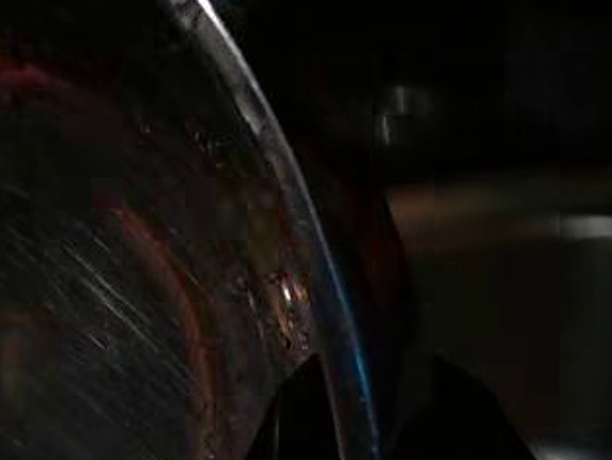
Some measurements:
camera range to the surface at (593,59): 44 cm
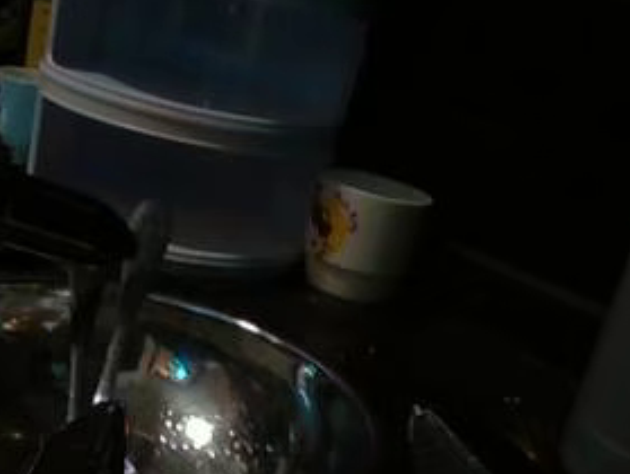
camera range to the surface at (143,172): 61 cm
